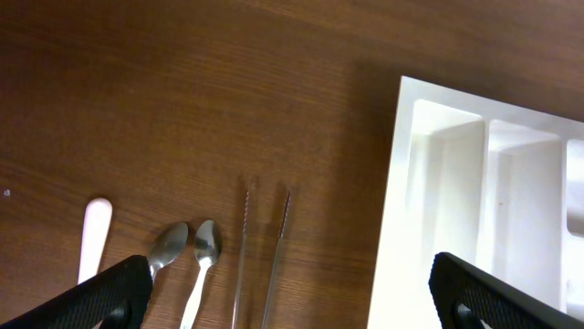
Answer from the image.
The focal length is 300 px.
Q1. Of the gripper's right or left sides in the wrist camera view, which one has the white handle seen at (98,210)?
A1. left

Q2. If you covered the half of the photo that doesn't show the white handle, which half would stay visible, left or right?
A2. left

